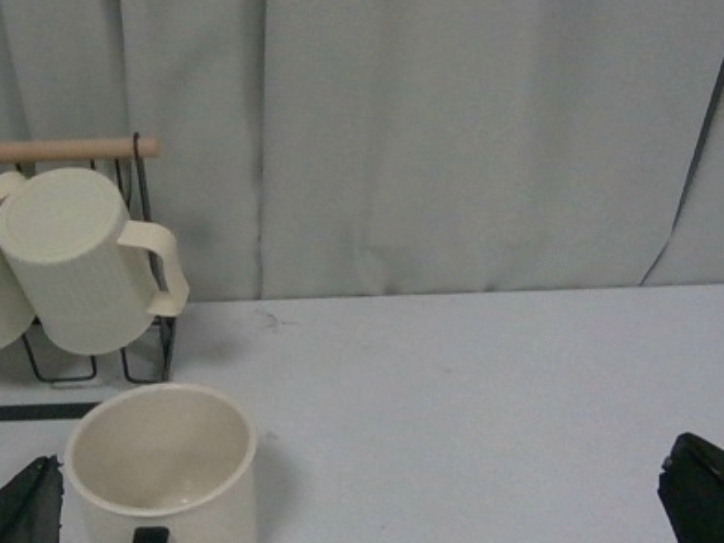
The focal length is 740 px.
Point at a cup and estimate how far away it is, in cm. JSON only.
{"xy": [158, 462], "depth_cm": 42.9}
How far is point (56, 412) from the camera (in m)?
0.509
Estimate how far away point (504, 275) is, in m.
0.638
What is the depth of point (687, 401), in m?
0.519
